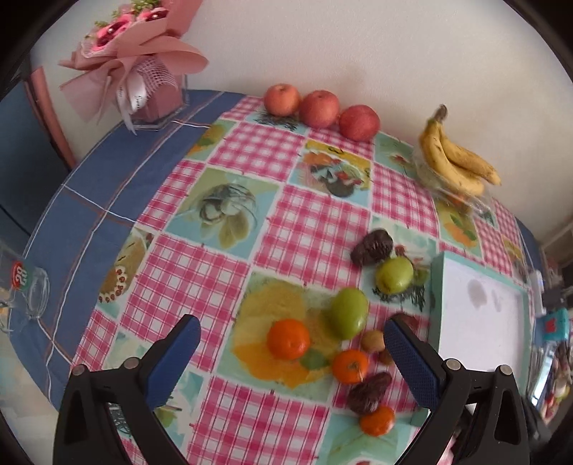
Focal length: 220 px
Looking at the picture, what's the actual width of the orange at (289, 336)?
1.5 inches.
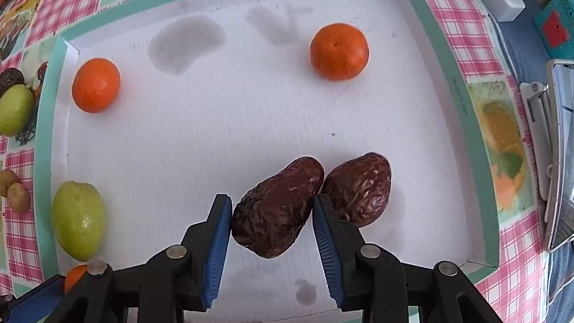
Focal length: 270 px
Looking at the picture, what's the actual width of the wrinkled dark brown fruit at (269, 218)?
1.1 inches.
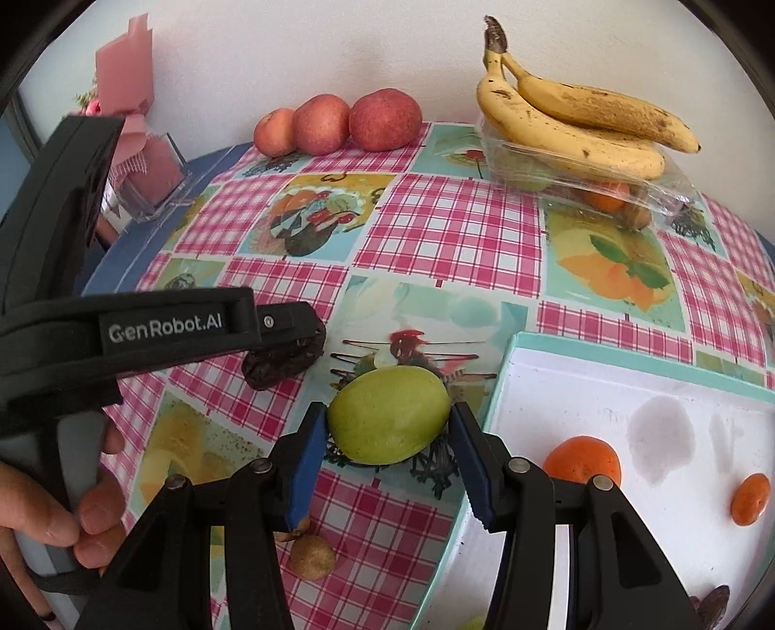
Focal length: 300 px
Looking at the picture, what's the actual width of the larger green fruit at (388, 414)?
1.9 inches.
